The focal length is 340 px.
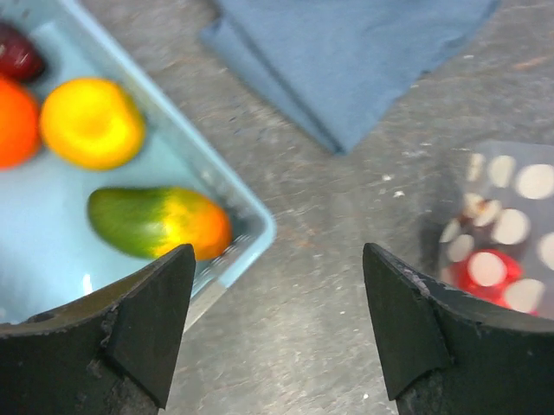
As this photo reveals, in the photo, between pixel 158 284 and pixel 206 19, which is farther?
pixel 206 19

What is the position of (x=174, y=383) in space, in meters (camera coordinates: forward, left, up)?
(0.314, 0.101, -0.166)

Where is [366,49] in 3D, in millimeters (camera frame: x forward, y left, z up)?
(393, -99, 184)

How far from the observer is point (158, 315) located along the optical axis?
0.10 m

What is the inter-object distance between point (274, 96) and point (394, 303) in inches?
11.59

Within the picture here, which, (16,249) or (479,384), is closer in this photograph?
(479,384)

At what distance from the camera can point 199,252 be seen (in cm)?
28.6

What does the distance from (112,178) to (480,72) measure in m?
0.48

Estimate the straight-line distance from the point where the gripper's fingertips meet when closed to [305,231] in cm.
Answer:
21.8

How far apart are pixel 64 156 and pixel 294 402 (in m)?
0.32

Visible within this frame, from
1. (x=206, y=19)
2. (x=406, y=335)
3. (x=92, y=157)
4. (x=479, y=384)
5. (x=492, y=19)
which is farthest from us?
(x=492, y=19)

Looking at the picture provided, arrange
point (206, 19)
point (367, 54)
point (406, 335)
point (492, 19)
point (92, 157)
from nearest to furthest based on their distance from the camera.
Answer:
point (406, 335), point (92, 157), point (206, 19), point (367, 54), point (492, 19)

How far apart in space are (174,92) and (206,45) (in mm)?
61

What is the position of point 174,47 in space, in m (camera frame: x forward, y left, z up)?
(0.341, 0.110, 0.163)

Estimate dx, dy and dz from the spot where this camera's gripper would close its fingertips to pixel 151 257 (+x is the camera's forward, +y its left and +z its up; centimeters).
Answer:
(12.7, 10.5, -2.2)

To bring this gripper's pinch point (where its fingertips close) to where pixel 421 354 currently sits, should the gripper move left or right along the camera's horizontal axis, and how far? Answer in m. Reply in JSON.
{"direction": "right", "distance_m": 0.038}

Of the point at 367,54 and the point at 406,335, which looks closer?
the point at 406,335

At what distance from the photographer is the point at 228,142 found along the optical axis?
0.35m

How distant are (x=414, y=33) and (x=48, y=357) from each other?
1.477 ft

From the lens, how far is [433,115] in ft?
1.41

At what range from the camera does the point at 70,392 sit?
2.49 inches

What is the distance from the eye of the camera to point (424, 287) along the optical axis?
9.3 centimetres

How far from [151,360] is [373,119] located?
35.3cm

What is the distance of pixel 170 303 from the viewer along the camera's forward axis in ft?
0.38

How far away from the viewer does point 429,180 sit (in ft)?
1.37

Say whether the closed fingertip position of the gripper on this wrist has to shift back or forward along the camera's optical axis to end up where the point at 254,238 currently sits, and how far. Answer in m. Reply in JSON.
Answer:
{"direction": "forward", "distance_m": 0.127}

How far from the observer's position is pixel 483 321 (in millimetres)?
66
